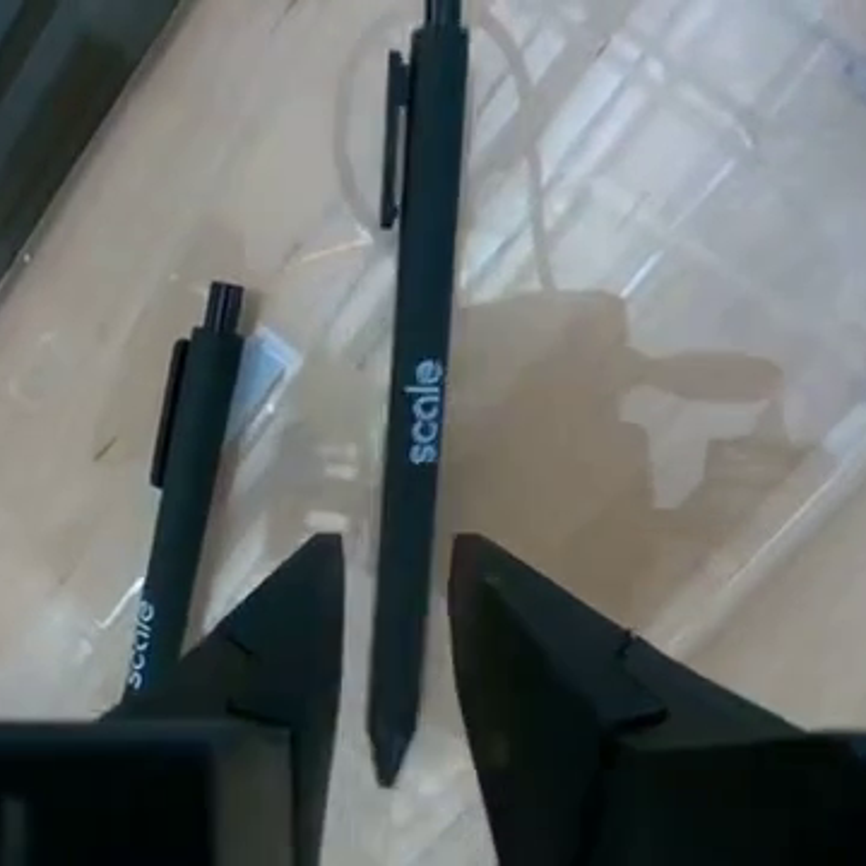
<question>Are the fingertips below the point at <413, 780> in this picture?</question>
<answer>no</answer>
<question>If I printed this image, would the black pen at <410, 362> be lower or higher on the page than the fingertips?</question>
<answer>higher</answer>
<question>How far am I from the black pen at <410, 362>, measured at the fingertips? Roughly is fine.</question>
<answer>47mm</answer>
